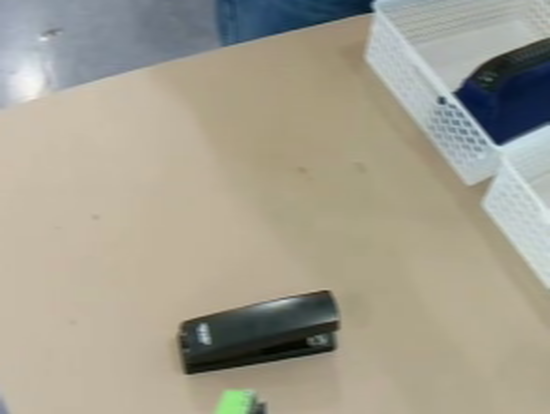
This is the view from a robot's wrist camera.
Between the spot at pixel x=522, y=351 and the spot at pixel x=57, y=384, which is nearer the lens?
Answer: the spot at pixel x=57, y=384
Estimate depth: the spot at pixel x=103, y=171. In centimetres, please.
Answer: 57.9 centimetres
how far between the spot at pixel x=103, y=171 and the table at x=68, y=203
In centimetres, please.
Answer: 4.4 centimetres
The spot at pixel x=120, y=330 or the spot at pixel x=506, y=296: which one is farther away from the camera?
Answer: the spot at pixel x=506, y=296
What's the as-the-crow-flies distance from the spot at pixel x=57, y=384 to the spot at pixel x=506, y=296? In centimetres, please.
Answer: 39.0 centimetres
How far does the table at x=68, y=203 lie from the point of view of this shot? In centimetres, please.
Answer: 55.5 centimetres
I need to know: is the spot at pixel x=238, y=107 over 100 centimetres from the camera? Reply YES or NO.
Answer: NO
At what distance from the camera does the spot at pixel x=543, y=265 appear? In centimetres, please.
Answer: 58.7 centimetres
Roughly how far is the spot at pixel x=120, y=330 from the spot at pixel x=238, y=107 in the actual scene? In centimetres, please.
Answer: 24.9 centimetres
